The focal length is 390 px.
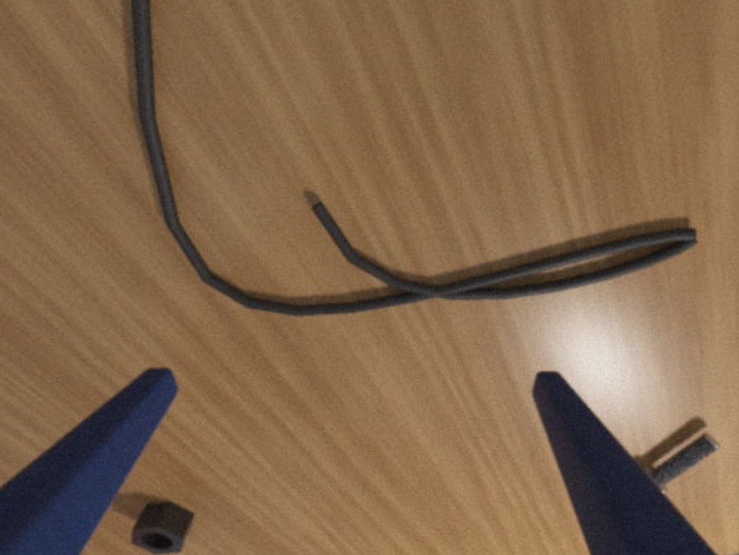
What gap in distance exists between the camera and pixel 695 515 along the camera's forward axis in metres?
0.249

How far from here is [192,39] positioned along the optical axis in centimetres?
13.8

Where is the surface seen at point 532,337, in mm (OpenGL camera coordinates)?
(81, -29, -186)

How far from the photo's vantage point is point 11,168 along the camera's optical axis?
0.164 meters

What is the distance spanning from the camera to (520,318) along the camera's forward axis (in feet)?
0.596

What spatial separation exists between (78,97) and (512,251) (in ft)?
0.568

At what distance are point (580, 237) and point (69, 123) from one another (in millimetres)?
202

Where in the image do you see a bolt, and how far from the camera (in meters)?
(683, 460), 0.208 meters

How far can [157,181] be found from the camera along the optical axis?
15.7 cm

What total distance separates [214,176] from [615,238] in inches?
6.49

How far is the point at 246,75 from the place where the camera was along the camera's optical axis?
5.58 inches

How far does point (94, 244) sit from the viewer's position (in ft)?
0.585

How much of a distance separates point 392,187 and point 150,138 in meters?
0.089

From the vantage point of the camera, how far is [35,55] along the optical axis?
144mm

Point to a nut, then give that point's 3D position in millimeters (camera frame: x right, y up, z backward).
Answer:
(163, 523), at (-132, -159, -259)

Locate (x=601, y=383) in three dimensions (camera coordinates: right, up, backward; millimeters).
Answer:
(123, -56, -198)
